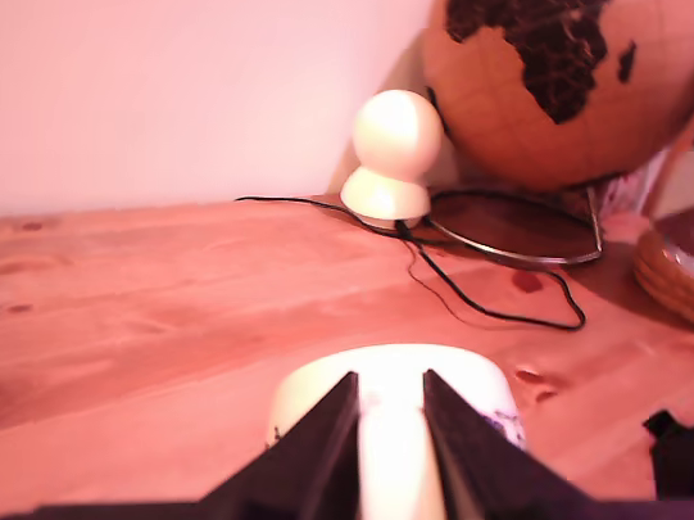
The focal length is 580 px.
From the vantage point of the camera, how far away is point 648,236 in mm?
507

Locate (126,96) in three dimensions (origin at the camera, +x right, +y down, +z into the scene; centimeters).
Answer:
(-16.1, -11.9, 43.7)

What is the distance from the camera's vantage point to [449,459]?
0.317 ft

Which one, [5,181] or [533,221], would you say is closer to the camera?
[5,181]

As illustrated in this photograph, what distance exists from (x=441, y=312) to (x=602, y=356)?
10.8 cm

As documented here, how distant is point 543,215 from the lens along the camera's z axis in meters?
0.618

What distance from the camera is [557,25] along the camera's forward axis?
40.2 cm

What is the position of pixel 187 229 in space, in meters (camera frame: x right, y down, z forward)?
(-0.121, -0.024, 0.452)

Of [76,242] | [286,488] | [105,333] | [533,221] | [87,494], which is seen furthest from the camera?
[533,221]

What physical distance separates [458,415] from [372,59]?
0.473 meters

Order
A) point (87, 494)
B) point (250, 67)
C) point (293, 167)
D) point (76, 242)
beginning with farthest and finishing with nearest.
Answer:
1. point (293, 167)
2. point (250, 67)
3. point (76, 242)
4. point (87, 494)

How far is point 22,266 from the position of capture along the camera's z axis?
1.199 ft

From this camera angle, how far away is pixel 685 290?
442 millimetres

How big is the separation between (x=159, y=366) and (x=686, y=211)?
24.4 cm

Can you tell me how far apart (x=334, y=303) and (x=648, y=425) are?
0.674 ft

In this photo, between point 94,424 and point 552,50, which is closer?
point 94,424

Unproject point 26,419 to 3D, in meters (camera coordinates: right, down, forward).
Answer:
(-0.136, 0.068, 0.254)

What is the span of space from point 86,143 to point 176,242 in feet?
0.323

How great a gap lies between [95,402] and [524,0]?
14.66 inches

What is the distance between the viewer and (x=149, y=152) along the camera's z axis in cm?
46.3

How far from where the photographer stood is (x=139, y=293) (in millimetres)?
356

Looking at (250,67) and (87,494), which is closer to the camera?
(87,494)

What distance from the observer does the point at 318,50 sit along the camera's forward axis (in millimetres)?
497
